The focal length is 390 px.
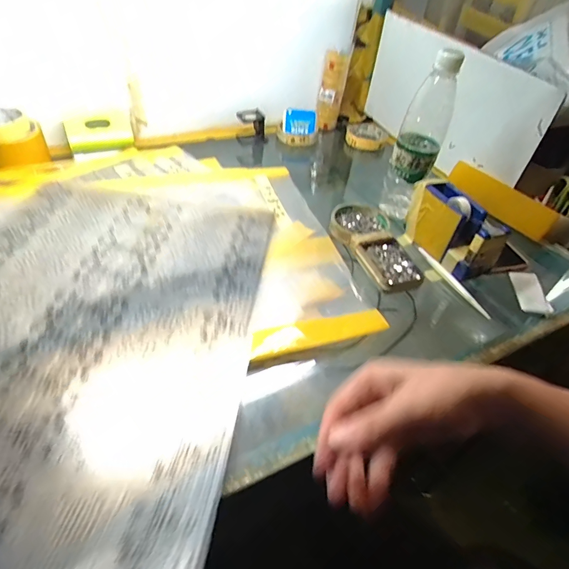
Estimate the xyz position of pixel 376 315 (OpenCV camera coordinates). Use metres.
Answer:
(0.103, 0.035, 0.436)

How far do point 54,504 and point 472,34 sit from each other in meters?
1.066

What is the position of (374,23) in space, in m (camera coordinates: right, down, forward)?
(0.191, -0.556, 0.828)

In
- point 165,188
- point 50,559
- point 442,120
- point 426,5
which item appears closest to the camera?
point 50,559

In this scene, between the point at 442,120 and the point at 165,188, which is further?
the point at 165,188

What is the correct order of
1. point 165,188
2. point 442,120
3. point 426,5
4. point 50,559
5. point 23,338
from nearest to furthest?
point 50,559
point 23,338
point 442,120
point 165,188
point 426,5

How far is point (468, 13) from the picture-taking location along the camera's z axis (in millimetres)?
856

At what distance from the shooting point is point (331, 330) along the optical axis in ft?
1.356

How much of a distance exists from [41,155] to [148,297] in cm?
38.6

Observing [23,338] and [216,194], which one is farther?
[216,194]

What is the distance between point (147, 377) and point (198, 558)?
15.9 centimetres

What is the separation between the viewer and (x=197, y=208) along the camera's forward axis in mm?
560

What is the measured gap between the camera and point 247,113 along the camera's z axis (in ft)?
2.507

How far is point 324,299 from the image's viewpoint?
458 millimetres

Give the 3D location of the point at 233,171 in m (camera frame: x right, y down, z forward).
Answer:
(-0.086, -0.189, 0.649)

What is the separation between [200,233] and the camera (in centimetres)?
51.9

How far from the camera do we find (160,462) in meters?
0.298

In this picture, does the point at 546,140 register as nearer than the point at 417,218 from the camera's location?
No

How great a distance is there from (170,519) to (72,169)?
1.816 ft

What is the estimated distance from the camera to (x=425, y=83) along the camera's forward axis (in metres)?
0.520

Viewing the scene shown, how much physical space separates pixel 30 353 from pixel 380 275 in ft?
1.257

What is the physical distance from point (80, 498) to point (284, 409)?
6.80 inches

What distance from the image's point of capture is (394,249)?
540mm
